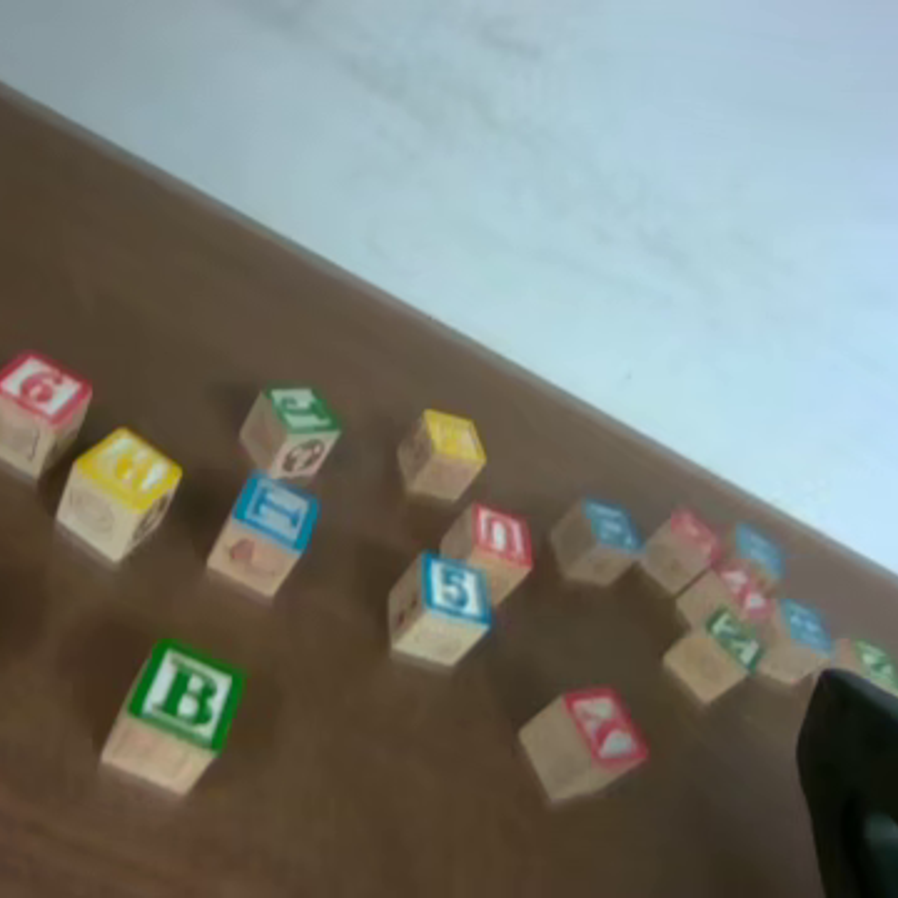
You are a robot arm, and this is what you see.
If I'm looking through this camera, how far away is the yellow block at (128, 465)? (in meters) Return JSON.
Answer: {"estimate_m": 0.299}
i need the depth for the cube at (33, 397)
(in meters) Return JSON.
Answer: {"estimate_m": 0.302}
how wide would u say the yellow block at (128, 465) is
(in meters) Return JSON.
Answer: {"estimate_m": 0.030}
